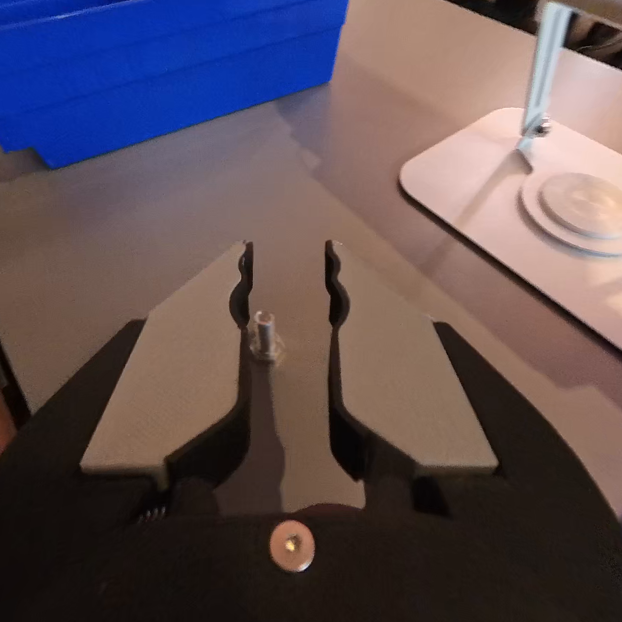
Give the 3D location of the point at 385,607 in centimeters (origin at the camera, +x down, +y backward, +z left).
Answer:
(3.4, -4.8, -0.8)

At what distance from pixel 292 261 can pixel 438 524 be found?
0.682ft

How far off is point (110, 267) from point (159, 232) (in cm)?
4.0

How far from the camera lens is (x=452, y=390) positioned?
0.079 m

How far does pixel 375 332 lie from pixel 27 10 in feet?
1.554

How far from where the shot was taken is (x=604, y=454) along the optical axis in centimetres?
20.2

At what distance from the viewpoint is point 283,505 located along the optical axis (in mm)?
183

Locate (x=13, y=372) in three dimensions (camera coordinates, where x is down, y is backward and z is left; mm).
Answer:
(33, -205, 163)

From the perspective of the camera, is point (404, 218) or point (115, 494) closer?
point (115, 494)

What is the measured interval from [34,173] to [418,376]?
335mm

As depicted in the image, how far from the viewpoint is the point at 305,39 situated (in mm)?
308

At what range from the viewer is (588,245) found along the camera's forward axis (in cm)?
25.9

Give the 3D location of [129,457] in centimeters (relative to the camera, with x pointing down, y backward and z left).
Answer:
(2.4, -6.4, 3.0)

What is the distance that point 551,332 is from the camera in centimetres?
23.4

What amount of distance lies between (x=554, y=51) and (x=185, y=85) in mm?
252

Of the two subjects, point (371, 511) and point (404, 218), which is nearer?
point (371, 511)

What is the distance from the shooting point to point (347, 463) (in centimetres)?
7.9

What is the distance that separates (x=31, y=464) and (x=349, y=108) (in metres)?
0.361

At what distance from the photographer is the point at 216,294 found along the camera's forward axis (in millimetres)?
101

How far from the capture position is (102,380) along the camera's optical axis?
0.077 meters
